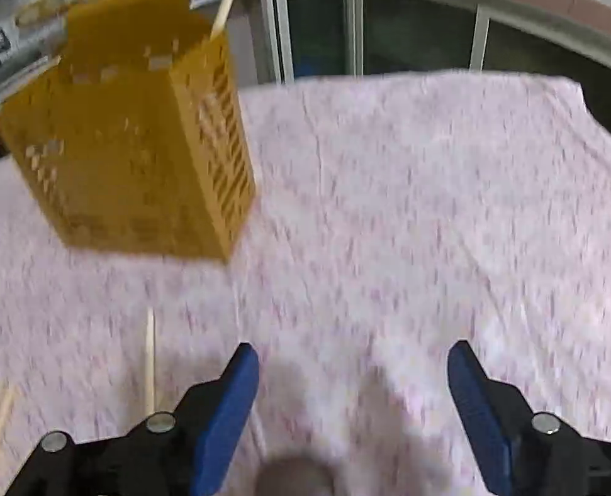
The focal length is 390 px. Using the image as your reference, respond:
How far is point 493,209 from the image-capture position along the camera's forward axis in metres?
0.246

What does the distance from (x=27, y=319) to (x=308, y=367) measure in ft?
0.696

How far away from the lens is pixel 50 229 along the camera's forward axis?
0.951 feet

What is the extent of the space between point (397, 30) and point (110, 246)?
118.5 centimetres

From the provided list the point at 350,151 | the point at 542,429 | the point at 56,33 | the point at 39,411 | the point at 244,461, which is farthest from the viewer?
the point at 56,33

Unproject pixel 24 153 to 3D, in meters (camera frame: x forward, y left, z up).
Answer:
(0.201, 0.188, 0.060)

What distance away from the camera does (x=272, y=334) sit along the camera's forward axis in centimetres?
20.6

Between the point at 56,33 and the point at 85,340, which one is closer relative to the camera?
the point at 85,340

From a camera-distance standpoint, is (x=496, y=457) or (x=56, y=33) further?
(x=56, y=33)

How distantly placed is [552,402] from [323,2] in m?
1.311

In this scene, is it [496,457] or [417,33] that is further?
[417,33]

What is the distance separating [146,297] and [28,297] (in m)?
0.115

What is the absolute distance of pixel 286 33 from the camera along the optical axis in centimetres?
110.3

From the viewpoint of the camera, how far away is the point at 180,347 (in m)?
0.207

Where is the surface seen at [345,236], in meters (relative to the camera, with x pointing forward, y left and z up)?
(0.246, -0.026, 0.008)

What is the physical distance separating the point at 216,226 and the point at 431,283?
0.424 feet

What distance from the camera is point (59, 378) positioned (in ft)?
0.650

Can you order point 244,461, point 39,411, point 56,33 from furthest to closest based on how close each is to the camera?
point 56,33 > point 39,411 > point 244,461

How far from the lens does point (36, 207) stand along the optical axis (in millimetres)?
313

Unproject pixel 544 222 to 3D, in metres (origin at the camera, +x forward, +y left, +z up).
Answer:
(0.233, -0.166, 0.018)

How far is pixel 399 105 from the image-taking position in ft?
1.144

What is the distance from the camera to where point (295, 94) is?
0.379 m

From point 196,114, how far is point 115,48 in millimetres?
108
